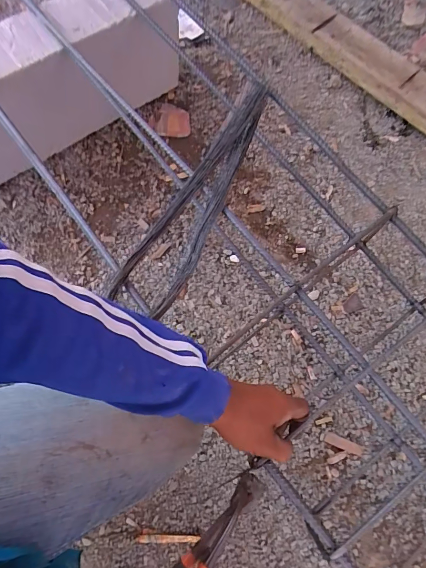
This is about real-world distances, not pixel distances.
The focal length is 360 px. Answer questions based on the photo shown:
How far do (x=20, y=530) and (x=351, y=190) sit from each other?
0.821 meters

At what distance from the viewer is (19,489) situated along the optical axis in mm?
324

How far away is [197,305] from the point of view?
2.273ft

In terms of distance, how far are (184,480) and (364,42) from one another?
104.3cm

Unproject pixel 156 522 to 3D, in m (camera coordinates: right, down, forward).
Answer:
(-0.093, 0.394, 0.559)

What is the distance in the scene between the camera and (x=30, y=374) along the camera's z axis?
0.269 metres

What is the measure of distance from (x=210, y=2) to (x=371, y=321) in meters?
0.905

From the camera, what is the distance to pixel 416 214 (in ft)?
2.634

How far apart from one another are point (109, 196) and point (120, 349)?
54.4 cm

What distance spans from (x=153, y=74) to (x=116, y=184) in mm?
218

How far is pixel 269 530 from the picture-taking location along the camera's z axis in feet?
1.851

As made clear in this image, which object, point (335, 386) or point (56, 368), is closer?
point (56, 368)

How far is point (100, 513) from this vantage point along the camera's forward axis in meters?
0.357

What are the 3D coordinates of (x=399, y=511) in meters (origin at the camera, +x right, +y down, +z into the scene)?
(0.327, 0.400, 0.586)

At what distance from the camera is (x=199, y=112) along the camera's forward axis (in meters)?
0.864

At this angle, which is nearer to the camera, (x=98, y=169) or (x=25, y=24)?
(x=25, y=24)

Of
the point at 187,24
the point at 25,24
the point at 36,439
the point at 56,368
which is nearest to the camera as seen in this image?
the point at 56,368

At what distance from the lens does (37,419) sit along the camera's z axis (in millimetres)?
350

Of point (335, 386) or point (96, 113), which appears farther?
point (96, 113)

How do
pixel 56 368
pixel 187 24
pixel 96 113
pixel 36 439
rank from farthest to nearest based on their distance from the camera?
pixel 187 24, pixel 96 113, pixel 36 439, pixel 56 368

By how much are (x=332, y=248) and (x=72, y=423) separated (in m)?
0.608

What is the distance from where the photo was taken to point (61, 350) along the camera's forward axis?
0.264 m

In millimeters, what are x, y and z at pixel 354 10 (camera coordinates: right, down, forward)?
(385, -733, 1031)
